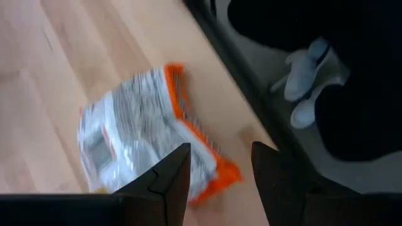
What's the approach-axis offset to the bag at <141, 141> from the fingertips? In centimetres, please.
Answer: approx. 3.4 centimetres
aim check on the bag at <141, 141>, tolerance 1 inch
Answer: no
